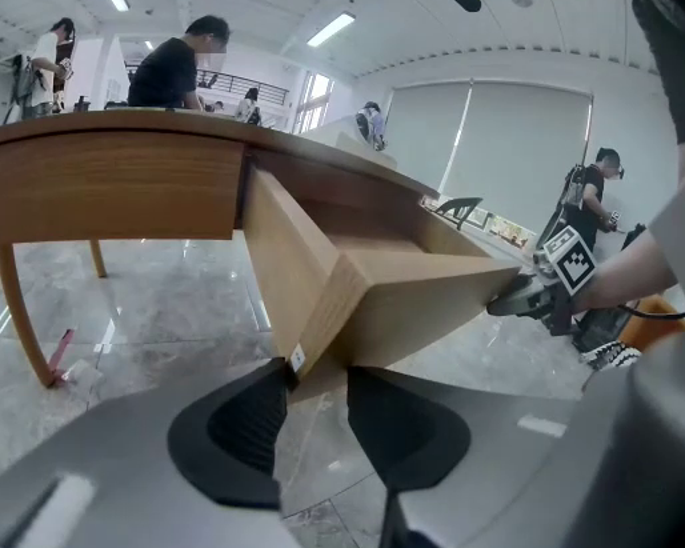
From the camera, how far is the point at 300,140 in centimeters?
About 18.1 cm

Along the viewing direction, how far away is the point at 431,156 in centimeters?
About 294.4 cm

What is the distance between the camera and the point at 179,202 in centimeters?
About 16.1 cm

In this picture, how far from the camera is the point at 181,355 in centimeters?
About 35.9 cm

Who is nearer to the camera, the point at 173,278 or the point at 469,218?
The point at 173,278

distance from camera to the point at 492,331 in centimeters?
About 92.9 cm

how far between the point at 300,140 and the point at 431,156
Measure in centimeters.
About 363.5 cm

